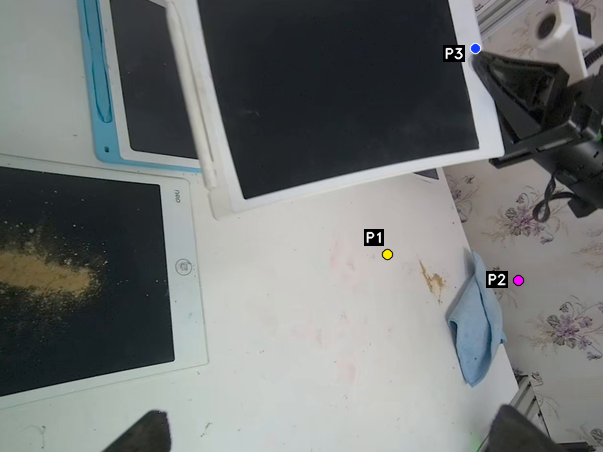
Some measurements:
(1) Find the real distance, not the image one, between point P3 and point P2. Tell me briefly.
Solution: Estimated: 0.607 m.
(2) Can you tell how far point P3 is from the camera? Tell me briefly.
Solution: Somewhere near 0.282 m.
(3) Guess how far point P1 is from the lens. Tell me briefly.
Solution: Looks like 0.490 m.
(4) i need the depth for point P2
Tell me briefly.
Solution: It's roughly 0.704 m from the lens.
